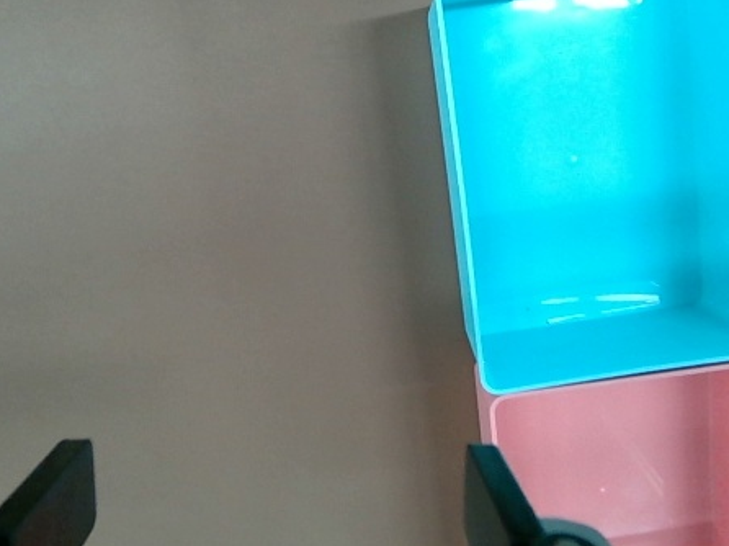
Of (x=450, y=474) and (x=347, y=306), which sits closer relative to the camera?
(x=347, y=306)

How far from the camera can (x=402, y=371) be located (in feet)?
1.952

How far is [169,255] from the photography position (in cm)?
55.5

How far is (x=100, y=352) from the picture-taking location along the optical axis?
57.5cm

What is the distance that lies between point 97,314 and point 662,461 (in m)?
0.542

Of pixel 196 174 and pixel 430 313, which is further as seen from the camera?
pixel 430 313

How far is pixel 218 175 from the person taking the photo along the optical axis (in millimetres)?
540

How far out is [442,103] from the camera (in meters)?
0.495

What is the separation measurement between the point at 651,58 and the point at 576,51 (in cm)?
6.4

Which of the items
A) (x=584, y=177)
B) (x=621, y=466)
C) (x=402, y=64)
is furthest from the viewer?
(x=621, y=466)

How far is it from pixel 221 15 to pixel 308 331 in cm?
28.4

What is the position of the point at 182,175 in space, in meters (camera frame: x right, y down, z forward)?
(-0.159, -0.085, 0.538)

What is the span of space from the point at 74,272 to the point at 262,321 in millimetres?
175

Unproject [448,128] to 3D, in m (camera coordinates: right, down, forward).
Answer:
(0.063, -0.109, 0.475)

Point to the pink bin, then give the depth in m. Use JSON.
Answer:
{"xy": [651, 463], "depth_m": 0.618}

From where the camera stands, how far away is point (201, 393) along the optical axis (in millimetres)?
590

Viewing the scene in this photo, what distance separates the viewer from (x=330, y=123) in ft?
1.750

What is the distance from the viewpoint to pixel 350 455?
614mm
